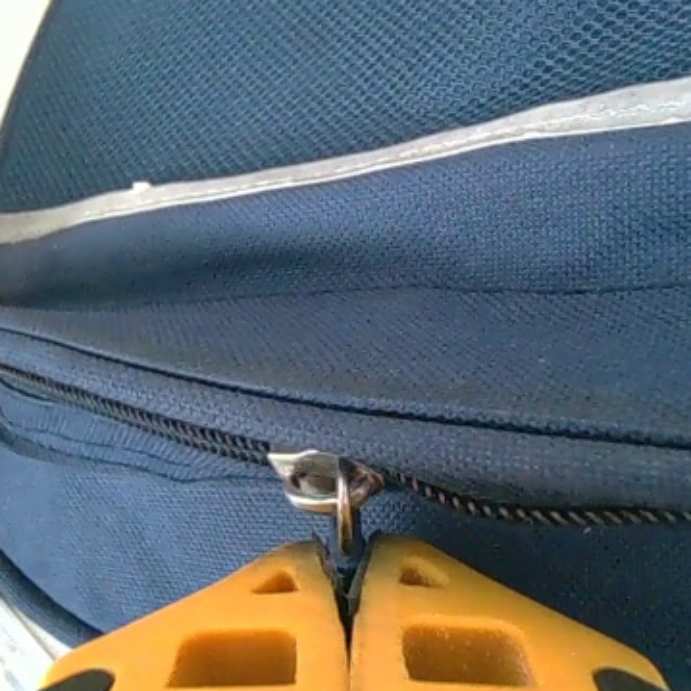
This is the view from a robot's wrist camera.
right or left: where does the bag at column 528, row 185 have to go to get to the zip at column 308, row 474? Left.
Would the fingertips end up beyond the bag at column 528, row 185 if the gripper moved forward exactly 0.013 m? Nope.
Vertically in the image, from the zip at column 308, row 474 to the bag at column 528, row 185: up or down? Up.
